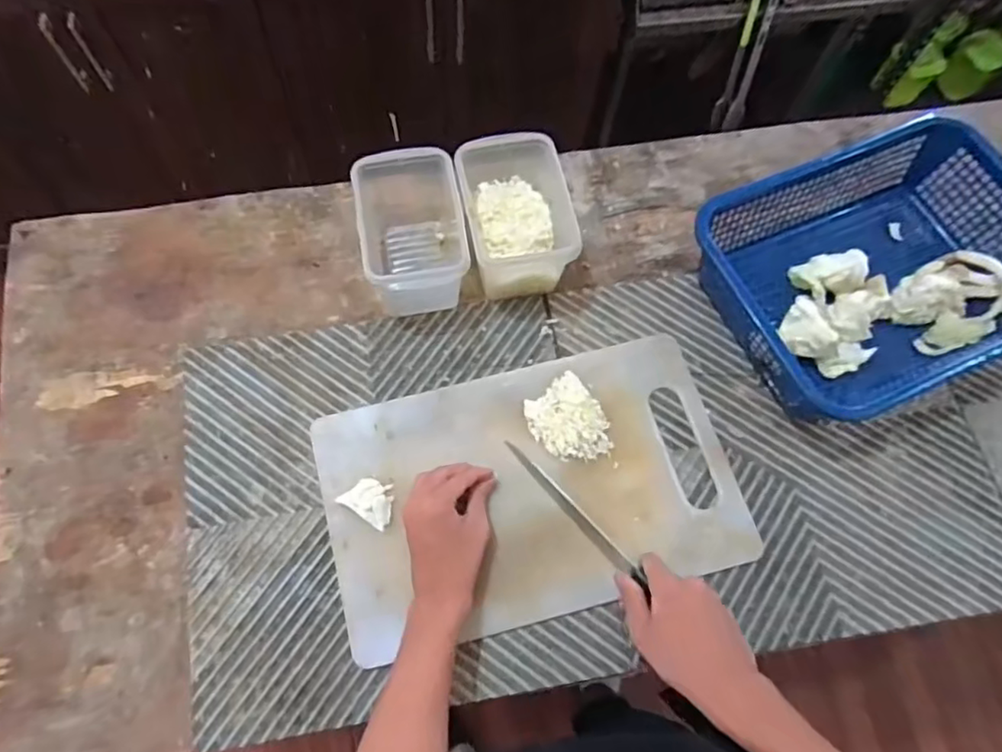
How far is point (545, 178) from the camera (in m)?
0.61
